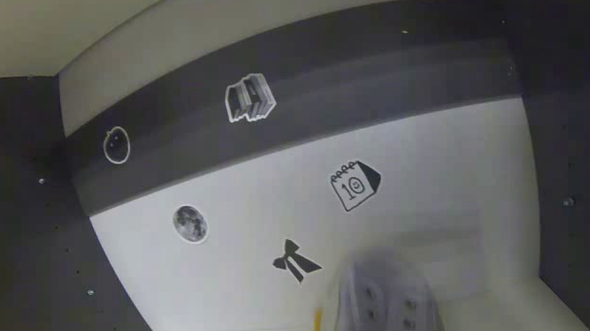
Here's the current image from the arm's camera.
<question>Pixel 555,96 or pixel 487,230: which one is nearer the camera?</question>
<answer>pixel 555,96</answer>
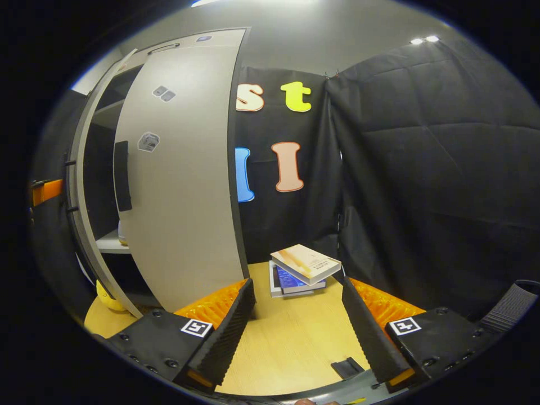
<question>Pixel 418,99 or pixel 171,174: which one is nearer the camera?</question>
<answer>pixel 171,174</answer>
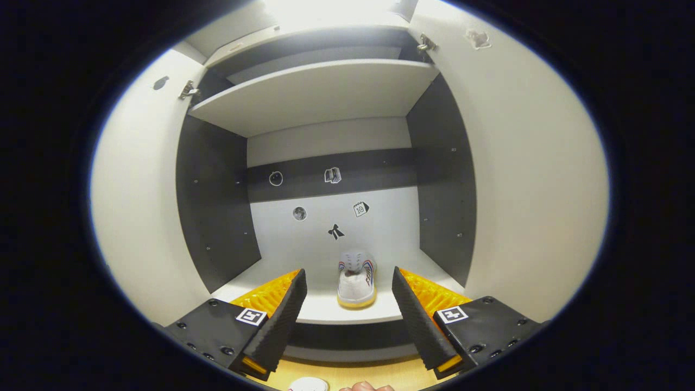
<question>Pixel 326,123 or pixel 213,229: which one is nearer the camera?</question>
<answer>pixel 213,229</answer>
